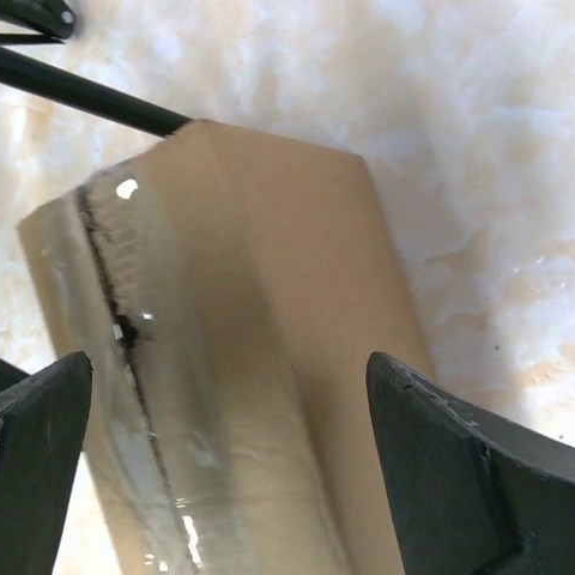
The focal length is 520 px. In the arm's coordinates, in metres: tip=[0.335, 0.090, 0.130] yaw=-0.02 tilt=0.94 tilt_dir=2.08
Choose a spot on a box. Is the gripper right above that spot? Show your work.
Box: at (290, 274)
Where the gripper would land: (229, 362)
Gap right in the picture ~ 0.011 m
Gap up in the picture ~ 0.025 m
Picture right, in the arm's axes = (cos(yaw), sin(yaw)) = (cos(-0.02), sin(-0.02)) = (1.000, -0.020)
Picture up, in the arm's axes = (-sin(yaw), cos(yaw)) = (0.020, 1.000)
Move = gap right * picture right + gap up * picture up = 0.011 * (1.000, -0.020) + 0.025 * (0.020, 1.000) = (0.011, 0.025) m
Target = tip + move = (0.335, 0.090) + (0.011, 0.025) = (0.346, 0.115) m
Distance to move = sqrt(0.011**2 + 0.025**2) = 0.027 m
Lined up (within 0.02 m)? 0.027 >= 0.02, so no
